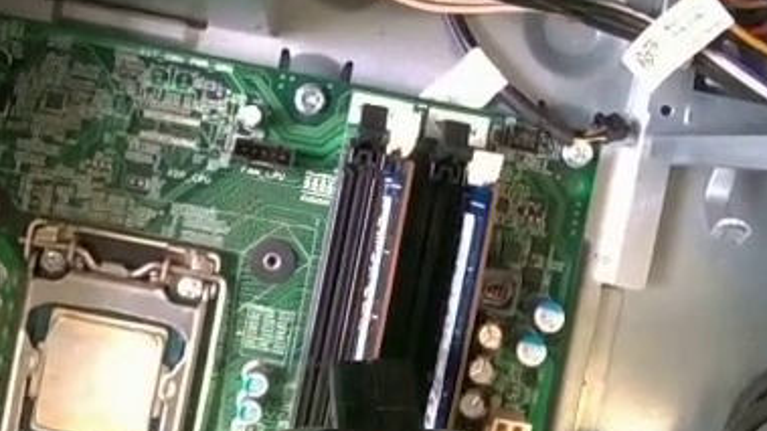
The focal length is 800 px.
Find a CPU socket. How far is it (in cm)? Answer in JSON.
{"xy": [124, 310], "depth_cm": 20.4}
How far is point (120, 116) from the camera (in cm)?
20.8
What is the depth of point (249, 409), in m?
0.201
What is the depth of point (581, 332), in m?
0.223
